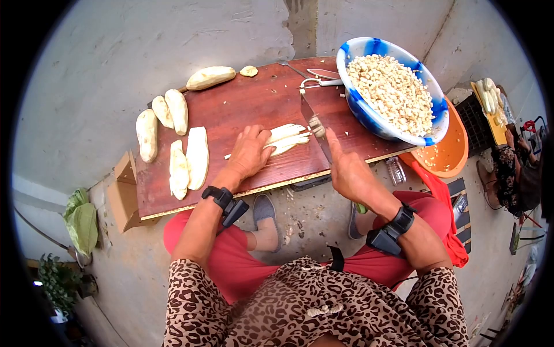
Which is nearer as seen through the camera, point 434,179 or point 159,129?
point 434,179

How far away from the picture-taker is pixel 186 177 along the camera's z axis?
1.434 feet

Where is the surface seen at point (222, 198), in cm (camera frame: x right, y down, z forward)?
(-10.6, 4.8, 33.1)

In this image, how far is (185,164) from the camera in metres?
0.44

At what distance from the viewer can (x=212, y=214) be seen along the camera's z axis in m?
0.31

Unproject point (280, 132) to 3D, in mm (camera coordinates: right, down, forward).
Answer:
(7, -106, 451)

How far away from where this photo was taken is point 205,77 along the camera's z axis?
0.47 meters

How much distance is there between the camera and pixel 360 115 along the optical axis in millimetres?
416

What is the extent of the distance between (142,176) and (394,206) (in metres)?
0.70

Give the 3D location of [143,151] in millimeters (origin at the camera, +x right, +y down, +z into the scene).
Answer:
(-418, -73, 439)

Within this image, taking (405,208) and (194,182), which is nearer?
(405,208)

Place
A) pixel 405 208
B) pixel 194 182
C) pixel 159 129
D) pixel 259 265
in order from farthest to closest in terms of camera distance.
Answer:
pixel 159 129
pixel 194 182
pixel 259 265
pixel 405 208

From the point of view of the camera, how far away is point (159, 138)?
499 mm

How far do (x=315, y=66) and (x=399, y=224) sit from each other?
1.726ft

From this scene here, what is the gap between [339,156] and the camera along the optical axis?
290mm

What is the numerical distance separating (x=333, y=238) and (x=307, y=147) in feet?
1.37

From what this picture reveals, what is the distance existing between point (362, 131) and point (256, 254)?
1.969 ft

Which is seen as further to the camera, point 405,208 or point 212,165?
point 212,165

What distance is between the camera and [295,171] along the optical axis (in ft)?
1.45

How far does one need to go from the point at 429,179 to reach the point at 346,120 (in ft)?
1.13

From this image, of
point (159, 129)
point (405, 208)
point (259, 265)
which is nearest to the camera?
point (405, 208)

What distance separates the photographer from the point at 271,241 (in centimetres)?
58.4

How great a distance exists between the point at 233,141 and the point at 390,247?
44.6 cm
